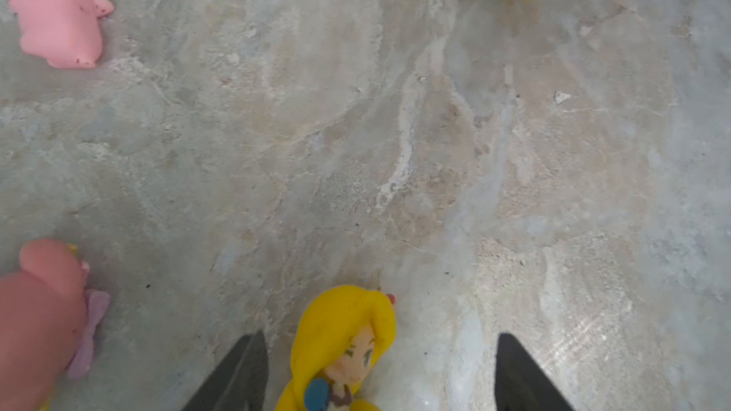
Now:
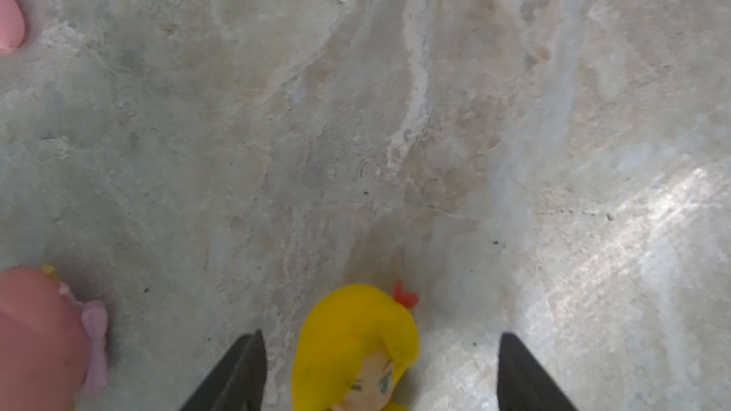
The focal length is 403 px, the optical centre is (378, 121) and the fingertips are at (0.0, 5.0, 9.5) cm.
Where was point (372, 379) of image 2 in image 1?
[361, 348]
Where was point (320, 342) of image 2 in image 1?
[329, 310]
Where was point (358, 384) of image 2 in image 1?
[351, 350]
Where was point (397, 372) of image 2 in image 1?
[375, 355]
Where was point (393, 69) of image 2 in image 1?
[388, 140]
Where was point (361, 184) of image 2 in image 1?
[354, 218]
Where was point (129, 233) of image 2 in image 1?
[145, 233]
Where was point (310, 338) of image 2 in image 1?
[319, 309]
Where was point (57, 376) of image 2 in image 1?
[63, 342]
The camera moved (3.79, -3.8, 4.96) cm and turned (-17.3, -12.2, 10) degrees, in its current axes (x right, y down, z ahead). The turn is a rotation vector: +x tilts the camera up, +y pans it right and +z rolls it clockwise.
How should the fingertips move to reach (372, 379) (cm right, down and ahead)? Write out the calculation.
Same point in image 1: (361, 348)
Lens distortion: small
Corrected for the turn = (361, 348) rotated by (17.3, 12.2, -10) degrees = (471, 203)
Disparity in y = 203 - 379 = -176 px
Pixels from centre = 203 - 121 = 82 px
Depth = (focal length · move down - pixels from centre · move ahead) / disparity = (403 · (-3.8) - 82 · 4.96) / (-176) = (-1531.4 - 406.72) / (-176) = -1938.12 / (-176) = 11.0 cm
Right of the camera ≈ -0.2 cm
Down from the camera ≈ 6.6 cm
From the fingertips = (right, down, depth) - fingertips = (-0.2, 6.6, 11.0) - (0.0, 5.0, 9.5) = (-0.2, 1.6, 1.5) cm
Is that point where the fingertips would close? no
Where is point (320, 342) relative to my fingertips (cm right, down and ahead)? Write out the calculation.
Same point in image 1: (329, 310)
Lens distortion: small
Corrected for the turn = (329, 310) rotated by (17.3, 12.2, -10) degrees = (437, 175)
Disparity in y = 175 - 342 = -167 px
Pixels from centre = 175 - 121 = 54 px
Depth = (focal length · move down - pixels from centre · move ahead) / disparity = (403 · (-3.8) - 54 · 4.96) / (-167) = (-1531.4 - 267.84) / (-167) = -1799.24 / (-167) = 10.8 cm
Right of the camera ≈ -1.6 cm
Down from the camera ≈ 5.5 cm
From the fingertips = (right, down, depth) - fingertips = (-1.6, 5.5, 10.8) - (0.0, 5.0, 9.5) = (-1.6, 0.5, 1.3) cm
Is that point where the fingertips would close? maybe
